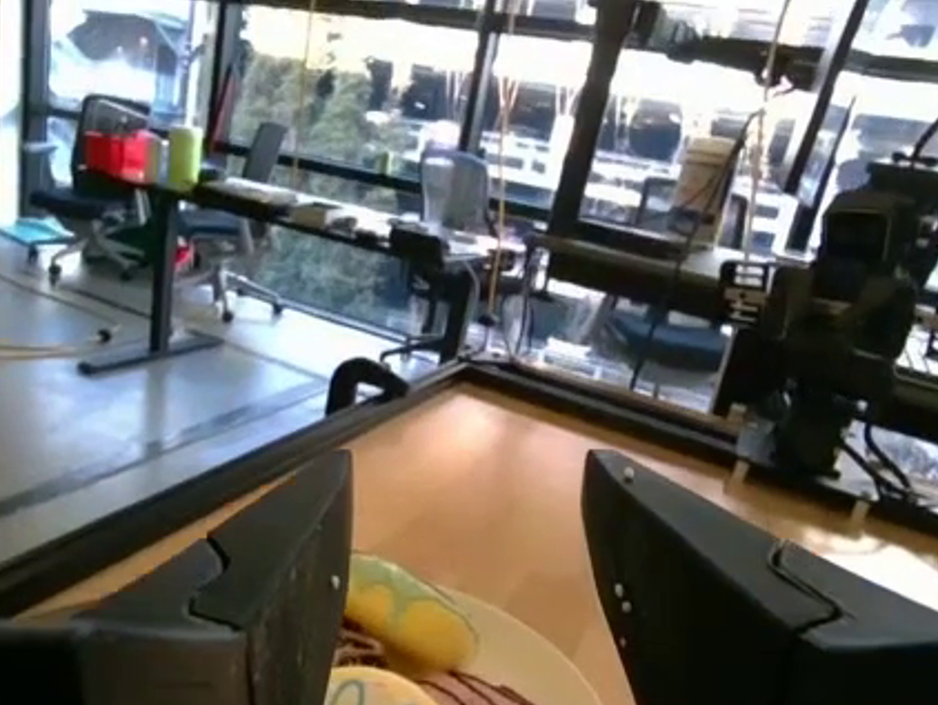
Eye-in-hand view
Input: tool tip to the cream-yellow donut near column 392, row 606, distance please
No need to be exact.
Output: Close to 0.22 m.
